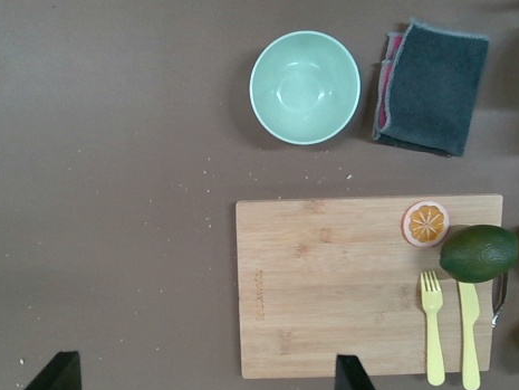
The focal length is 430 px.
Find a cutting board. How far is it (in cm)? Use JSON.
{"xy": [349, 284], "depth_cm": 54.6}
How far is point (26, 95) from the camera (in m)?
0.524
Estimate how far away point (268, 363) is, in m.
0.568
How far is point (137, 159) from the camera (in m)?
0.536
